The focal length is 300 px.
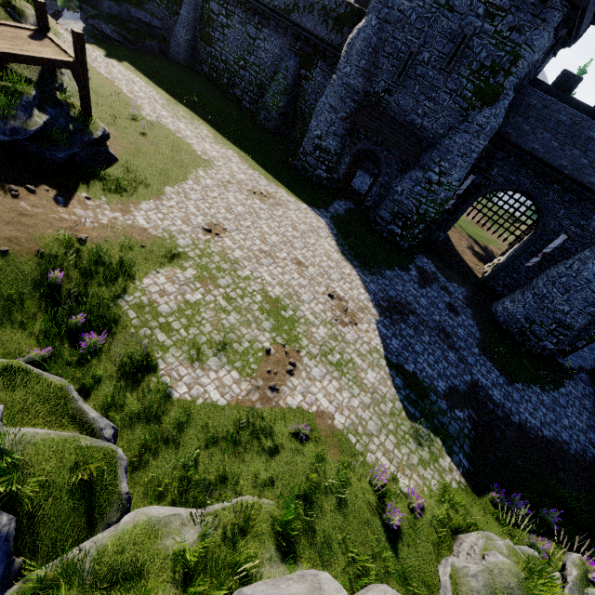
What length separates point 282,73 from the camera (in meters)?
25.4

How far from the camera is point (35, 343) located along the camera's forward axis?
27.9ft

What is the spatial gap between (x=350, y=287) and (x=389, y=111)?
42.7 ft

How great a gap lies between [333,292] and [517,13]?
16.7 m

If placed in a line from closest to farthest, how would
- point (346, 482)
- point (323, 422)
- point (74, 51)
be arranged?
point (346, 482), point (323, 422), point (74, 51)

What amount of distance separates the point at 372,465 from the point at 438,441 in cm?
345

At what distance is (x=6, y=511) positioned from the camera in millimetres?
5246

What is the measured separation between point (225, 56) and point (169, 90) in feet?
27.3

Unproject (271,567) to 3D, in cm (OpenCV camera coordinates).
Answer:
(-60, 614, 677)

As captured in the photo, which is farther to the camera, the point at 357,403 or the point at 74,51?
the point at 74,51

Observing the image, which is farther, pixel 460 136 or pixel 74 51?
pixel 460 136

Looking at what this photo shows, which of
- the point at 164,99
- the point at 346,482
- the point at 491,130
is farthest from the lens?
the point at 164,99

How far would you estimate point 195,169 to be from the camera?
18.0 metres

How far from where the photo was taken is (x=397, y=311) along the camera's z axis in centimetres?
1639

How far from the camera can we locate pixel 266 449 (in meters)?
8.84

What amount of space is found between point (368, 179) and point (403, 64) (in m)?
11.5

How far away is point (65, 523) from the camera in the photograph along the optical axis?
5.63 meters

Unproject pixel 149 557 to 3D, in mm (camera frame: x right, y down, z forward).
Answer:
(-2817, 4937, 5652)

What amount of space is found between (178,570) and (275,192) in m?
18.7

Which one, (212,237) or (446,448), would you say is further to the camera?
(212,237)

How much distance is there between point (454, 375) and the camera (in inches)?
584

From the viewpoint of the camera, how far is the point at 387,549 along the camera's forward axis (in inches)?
304

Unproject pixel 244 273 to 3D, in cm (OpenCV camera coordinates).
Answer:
(-246, -109, 1370)
